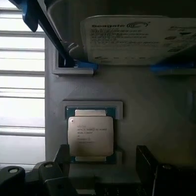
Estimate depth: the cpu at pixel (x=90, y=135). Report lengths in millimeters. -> 179 millimeters
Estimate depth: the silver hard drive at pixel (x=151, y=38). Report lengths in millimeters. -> 96 millimeters
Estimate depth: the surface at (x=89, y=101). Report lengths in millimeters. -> 183 millimeters
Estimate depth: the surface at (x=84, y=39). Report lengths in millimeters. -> 97 millimeters
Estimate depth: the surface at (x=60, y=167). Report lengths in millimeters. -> 101 millimeters
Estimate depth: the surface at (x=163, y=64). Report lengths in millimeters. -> 178 millimeters
